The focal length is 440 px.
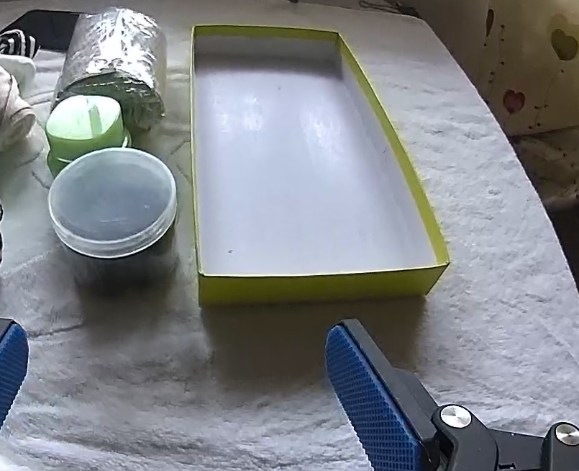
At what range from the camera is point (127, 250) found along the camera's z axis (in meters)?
0.21

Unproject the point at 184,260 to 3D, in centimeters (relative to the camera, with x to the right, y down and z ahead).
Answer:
(-6.4, 1.6, 26.8)

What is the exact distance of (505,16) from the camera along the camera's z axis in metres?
0.59

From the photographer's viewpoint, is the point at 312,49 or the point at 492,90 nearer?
the point at 312,49

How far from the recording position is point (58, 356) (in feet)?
0.71

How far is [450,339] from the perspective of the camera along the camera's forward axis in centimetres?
26.7

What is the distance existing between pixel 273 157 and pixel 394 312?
0.15 meters

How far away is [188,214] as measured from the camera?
0.954 feet

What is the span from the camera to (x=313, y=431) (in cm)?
22.0

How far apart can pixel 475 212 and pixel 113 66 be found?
11.67 inches

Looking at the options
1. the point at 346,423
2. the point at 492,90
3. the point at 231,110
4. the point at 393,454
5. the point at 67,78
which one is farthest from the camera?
the point at 492,90

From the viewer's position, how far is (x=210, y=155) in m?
0.32

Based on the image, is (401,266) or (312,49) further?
(312,49)

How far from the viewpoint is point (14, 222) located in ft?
0.85

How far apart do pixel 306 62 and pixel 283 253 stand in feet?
0.76

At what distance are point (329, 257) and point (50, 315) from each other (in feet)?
0.58

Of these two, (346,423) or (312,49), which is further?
(312,49)

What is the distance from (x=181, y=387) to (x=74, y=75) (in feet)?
0.74

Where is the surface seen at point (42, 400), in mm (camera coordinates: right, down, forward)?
(-126, 92, 198)

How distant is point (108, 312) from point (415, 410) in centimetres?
20.2

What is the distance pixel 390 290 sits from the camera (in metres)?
0.27

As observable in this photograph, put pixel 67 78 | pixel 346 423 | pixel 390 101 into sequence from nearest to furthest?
1. pixel 346 423
2. pixel 67 78
3. pixel 390 101

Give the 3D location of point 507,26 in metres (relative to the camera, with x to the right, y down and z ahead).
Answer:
(0.376, -0.318, 0.601)
